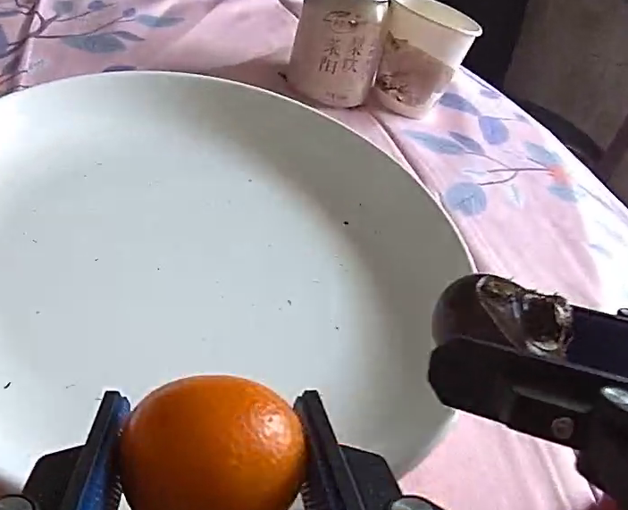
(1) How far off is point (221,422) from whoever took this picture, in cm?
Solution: about 9.5 cm
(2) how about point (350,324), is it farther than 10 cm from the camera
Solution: yes
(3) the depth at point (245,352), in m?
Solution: about 0.210 m
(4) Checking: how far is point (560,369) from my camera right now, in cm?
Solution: about 11.6 cm
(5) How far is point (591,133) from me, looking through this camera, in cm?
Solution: about 139.5 cm
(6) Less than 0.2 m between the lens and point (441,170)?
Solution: no
